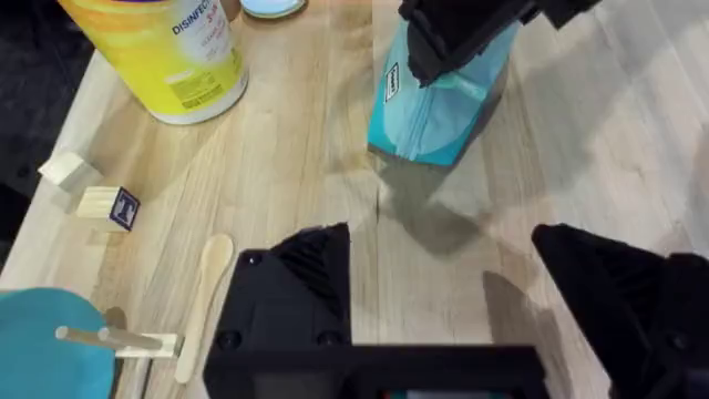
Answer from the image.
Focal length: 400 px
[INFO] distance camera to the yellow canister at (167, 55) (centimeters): 31.8
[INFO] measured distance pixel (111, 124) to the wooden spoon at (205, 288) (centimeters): 21.2
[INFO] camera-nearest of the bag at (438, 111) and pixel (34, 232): bag at (438, 111)
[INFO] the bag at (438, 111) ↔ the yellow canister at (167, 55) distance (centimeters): 21.5
